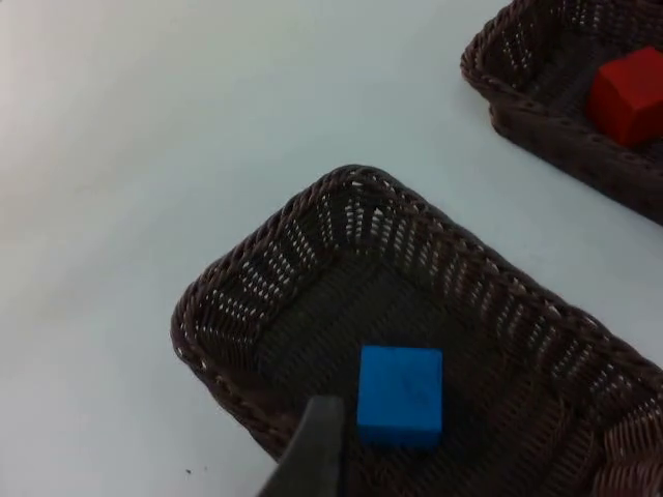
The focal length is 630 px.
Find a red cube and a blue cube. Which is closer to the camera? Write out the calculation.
Red cube: pixel (625, 104), depth ≈ 46.9 cm
Blue cube: pixel (399, 409), depth ≈ 37.1 cm
Depths: 37.1 < 46.9
Closer to the camera: blue cube
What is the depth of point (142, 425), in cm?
44.2
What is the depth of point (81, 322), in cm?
48.4
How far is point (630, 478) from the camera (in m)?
0.360
